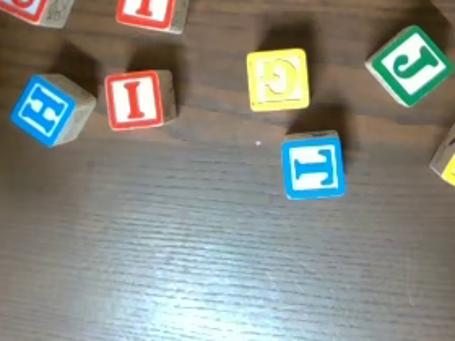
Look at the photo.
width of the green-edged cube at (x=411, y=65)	0.031 m
